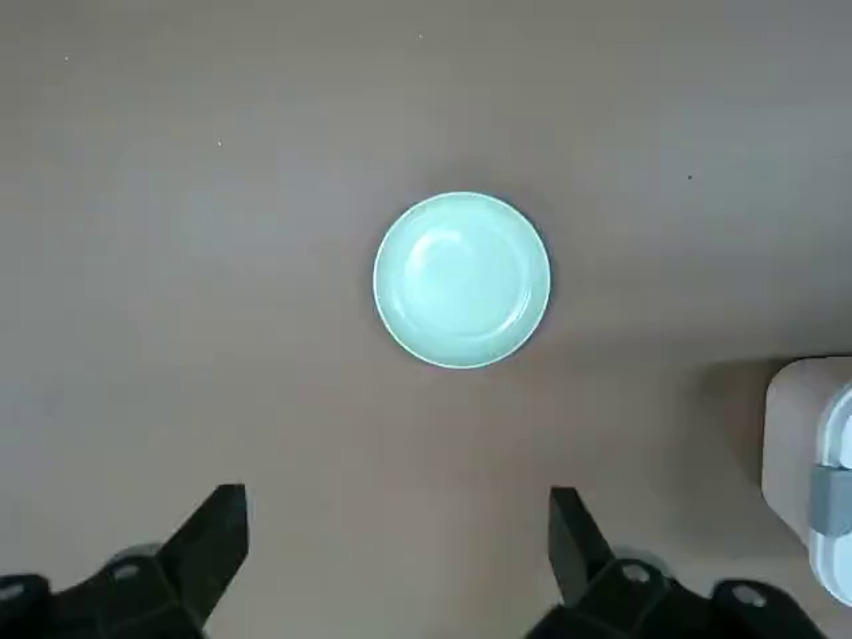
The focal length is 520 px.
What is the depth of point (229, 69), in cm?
58.2
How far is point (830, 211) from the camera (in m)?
0.569
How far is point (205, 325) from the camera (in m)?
0.633
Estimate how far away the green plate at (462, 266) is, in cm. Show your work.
Physical size: about 19.7 cm
Opposite edges: (375, 289), (548, 271)
Size in pixels = sqrt((548 - 375)^2 + (289 - 271)^2) = 174 px
Depth = focal length * physical size / size in pixels = 520 * 19.7 / 174 = 58.9 cm
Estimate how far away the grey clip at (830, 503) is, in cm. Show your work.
Physical size: about 6.6 cm
Opposite edges: (830, 467), (830, 537)
Size in pixels = 537 - 467 = 70 px
Depth = focal length * physical size / size in pixels = 520 * 6.6 / 70 = 49.0 cm
